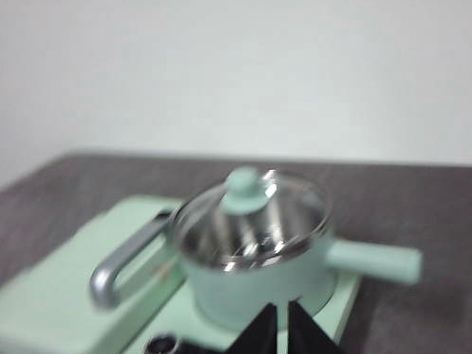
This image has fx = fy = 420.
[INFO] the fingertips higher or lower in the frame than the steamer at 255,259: lower
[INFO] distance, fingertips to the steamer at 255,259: 231 millimeters
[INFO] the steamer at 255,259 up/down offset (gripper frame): 90 millimeters down
